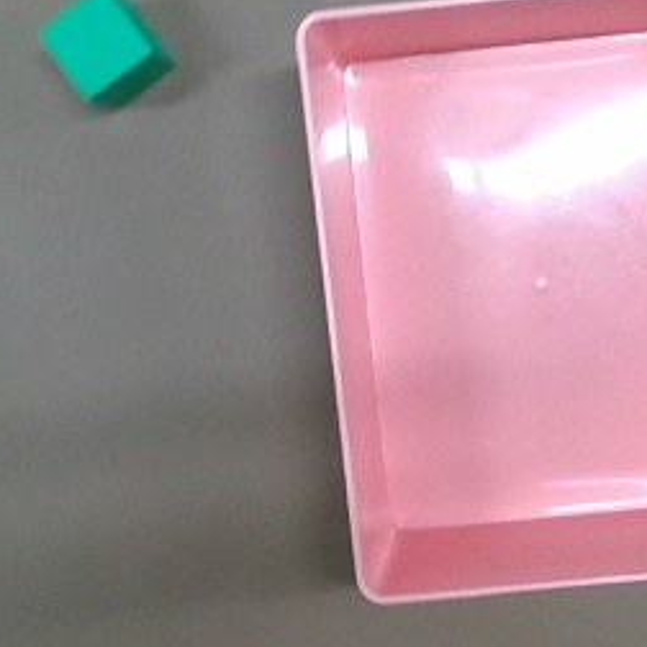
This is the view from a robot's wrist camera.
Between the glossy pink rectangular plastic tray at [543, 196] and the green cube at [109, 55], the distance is 26.9 centimetres.
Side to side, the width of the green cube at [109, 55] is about 5.4 centimetres.
